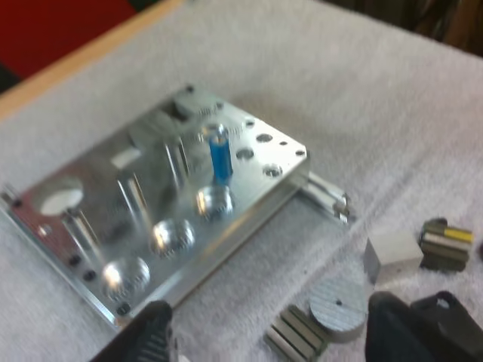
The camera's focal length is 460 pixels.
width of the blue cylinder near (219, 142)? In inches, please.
roughly 0.7 inches

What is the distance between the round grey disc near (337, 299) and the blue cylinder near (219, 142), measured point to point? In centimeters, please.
roughly 16.6 centimeters

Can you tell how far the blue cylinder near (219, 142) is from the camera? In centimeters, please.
roughly 39.8 centimeters

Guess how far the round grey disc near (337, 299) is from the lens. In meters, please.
roughly 0.380 meters

